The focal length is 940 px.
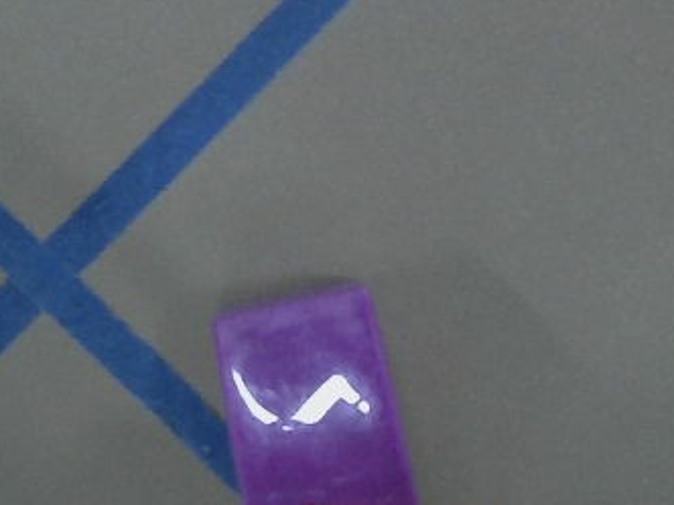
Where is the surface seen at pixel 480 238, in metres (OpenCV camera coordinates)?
(0.030, -0.003, 0.198)

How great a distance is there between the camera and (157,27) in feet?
0.627

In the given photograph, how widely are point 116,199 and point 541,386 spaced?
9.7cm

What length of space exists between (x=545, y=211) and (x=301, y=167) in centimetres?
5.2

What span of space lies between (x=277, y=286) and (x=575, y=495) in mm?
78

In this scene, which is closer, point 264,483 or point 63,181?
point 264,483

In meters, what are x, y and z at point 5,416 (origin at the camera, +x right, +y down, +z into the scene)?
(-0.069, 0.034, 0.194)

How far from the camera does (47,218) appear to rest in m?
0.192

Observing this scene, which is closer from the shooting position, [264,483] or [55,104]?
[264,483]

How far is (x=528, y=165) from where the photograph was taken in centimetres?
19.7

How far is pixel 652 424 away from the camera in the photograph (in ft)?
0.663

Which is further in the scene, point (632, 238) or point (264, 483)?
point (632, 238)

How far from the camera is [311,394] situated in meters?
0.171

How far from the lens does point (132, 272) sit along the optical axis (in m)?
0.194

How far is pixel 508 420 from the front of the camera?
0.657ft

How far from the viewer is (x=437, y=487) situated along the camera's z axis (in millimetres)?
200

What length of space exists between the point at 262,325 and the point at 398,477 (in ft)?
0.121

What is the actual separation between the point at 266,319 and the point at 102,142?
53 mm

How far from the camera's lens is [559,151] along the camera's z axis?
0.197 meters

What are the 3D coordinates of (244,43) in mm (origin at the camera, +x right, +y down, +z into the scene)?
(-19, -43, 192)

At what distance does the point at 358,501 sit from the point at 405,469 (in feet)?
0.034
